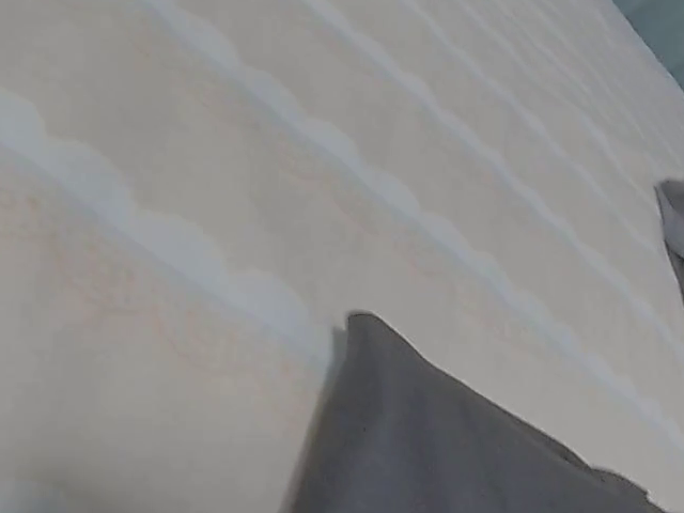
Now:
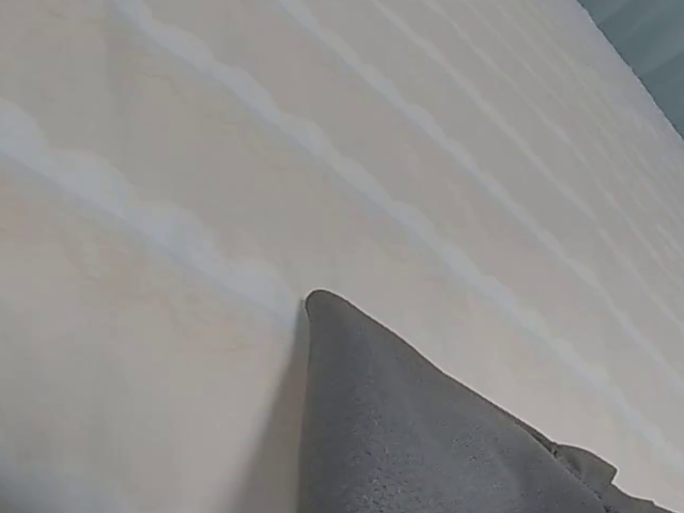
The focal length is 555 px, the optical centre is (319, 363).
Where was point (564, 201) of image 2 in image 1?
out of view
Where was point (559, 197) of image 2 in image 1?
out of view
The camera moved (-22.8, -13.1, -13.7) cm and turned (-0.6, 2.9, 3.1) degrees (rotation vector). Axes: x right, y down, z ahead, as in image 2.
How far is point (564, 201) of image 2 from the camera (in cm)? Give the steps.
In image 1: out of view, so can't triangulate
Depth: about 35.6 cm
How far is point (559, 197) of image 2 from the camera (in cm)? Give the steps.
In image 1: out of view, so can't triangulate
Depth: about 35.4 cm
